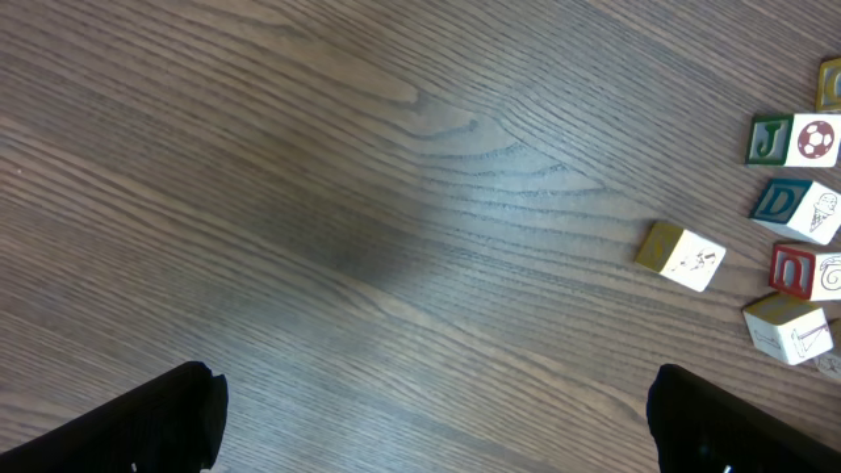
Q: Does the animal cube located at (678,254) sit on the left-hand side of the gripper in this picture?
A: nope
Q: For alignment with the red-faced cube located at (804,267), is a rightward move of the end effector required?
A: yep
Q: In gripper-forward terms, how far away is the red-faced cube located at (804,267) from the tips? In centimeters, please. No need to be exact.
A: 16
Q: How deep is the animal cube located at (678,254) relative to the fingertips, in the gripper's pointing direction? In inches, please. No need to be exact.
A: 6
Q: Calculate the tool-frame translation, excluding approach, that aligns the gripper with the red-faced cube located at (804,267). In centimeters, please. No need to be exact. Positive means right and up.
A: [24, -6]
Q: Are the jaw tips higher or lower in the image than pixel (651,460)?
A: higher
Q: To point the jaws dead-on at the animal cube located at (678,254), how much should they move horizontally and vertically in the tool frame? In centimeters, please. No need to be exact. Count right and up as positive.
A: [15, -5]
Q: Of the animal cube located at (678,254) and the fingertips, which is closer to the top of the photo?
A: the animal cube located at (678,254)
